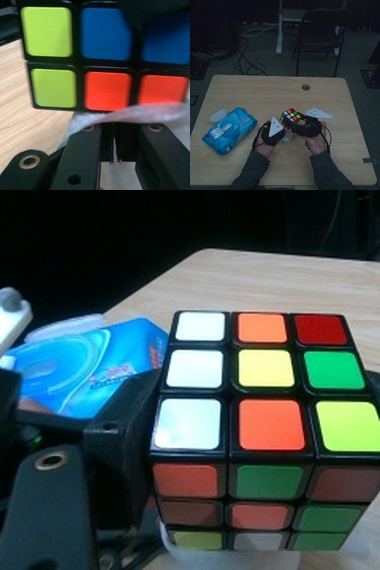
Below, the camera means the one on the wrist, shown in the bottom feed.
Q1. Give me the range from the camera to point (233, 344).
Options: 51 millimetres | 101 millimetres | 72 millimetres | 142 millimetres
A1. 101 millimetres

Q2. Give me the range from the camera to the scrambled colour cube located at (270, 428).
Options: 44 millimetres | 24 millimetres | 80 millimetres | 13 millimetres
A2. 80 millimetres

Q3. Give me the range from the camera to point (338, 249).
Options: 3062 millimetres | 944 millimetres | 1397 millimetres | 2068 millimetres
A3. 1397 millimetres

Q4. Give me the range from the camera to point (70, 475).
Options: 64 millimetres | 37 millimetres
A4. 64 millimetres

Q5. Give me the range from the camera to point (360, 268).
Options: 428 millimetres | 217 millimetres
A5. 428 millimetres

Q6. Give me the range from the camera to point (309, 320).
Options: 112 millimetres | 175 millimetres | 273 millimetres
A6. 112 millimetres

